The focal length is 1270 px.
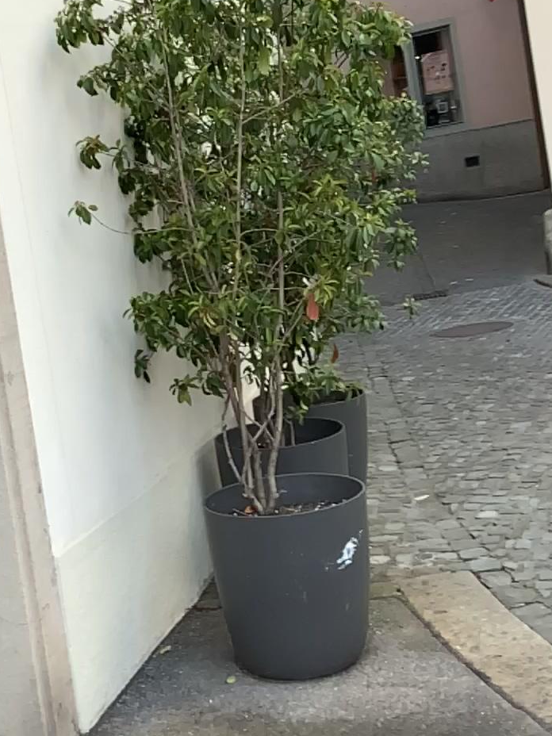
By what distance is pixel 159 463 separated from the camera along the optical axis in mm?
4763

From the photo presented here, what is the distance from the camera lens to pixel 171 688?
403cm

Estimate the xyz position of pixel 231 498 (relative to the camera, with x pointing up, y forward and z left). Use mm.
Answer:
(-431, 4267, 151)

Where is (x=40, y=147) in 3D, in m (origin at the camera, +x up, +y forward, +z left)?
(0.70, 3.99, 0.75)

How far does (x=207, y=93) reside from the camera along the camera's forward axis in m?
4.32

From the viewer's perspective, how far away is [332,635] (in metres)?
4.04

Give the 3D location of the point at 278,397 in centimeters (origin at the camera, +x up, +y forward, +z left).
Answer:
(-10, 433, -1)

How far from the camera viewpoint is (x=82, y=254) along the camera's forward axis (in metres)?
4.18

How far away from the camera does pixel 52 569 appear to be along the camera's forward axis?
12.3ft

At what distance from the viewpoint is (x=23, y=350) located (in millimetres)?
3658

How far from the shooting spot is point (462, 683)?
389cm

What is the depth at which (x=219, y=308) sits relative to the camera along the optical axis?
4.31 meters
